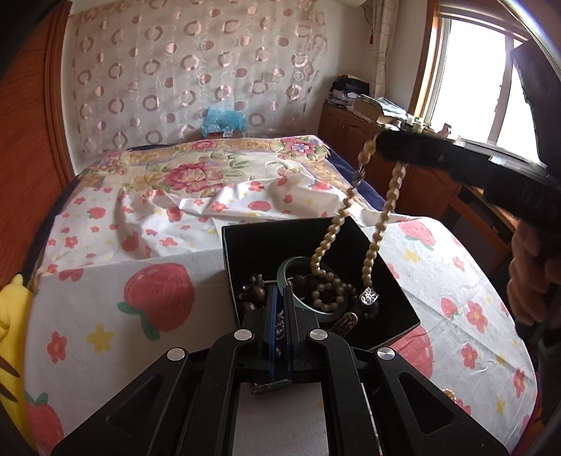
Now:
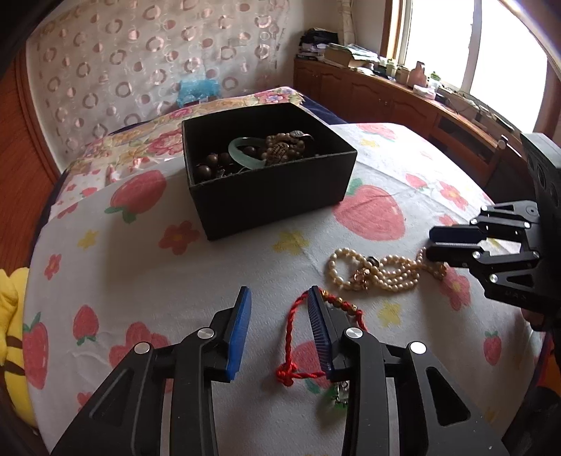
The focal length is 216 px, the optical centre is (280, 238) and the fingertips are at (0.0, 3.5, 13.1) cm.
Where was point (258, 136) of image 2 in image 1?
[303, 254]
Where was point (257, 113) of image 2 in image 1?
[303, 228]
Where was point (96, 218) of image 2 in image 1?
[108, 310]
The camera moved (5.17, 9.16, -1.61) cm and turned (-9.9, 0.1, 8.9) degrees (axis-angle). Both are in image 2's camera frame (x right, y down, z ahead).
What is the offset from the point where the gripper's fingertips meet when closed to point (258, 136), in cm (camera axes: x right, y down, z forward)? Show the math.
Same point in image 1: (303, 254)
Lens distortion: too large to triangulate
Estimated depth ≈ 23.0 cm
Right of the camera ≈ -2.5 cm
Down from the camera ≈ -11.8 cm
Offset = (right, down, depth) - fingertips = (-2.5, -11.8, 23.0) - (0.0, 3.5, 13.1) = (-2.5, -15.3, 9.9) cm
Between the fingers? no
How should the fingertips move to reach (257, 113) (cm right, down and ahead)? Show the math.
Same point in image 1: (303, 228)
Lens distortion: too large to triangulate
Estimated depth ≈ 21.2 cm
Right of the camera ≈ -2.5 cm
Down from the camera ≈ -13.9 cm
Offset = (right, down, depth) - fingertips = (-2.5, -13.9, 21.2) - (0.0, 3.5, 13.1) = (-2.5, -17.4, 8.1) cm
Between the fingers? no
